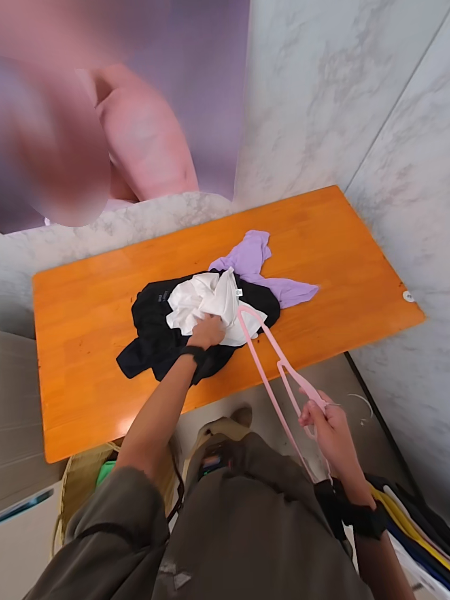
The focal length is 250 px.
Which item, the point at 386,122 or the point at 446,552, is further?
the point at 386,122

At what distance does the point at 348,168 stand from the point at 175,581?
120.0 cm

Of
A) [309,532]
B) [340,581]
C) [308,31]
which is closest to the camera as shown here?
[340,581]

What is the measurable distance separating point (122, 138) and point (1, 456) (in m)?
0.92

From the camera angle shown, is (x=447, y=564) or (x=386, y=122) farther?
(x=386, y=122)

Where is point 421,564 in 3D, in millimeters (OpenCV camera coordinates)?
(482, 650, 603)

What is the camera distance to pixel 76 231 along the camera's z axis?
0.75 metres

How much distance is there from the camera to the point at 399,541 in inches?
25.05

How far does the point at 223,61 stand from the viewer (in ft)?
1.53

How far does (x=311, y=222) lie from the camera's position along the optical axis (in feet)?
3.00

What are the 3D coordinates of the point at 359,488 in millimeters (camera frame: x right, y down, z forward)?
(196, 273, 356)

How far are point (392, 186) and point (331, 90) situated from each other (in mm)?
390

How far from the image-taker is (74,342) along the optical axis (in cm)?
74.2

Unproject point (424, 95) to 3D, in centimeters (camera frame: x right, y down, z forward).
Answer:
(52.9, -54.3, 65.2)

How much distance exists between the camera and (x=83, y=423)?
68.2 cm

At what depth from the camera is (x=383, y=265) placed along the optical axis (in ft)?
2.80

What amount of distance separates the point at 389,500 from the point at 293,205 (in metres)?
1.03

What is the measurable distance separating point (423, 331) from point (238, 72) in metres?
0.98

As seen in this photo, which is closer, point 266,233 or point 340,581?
point 340,581

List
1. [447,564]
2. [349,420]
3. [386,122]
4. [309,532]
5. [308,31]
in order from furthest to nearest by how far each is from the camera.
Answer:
[349,420] → [386,122] → [447,564] → [308,31] → [309,532]

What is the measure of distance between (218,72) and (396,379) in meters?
1.28

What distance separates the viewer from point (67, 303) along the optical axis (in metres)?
0.77

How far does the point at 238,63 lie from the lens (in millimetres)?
472
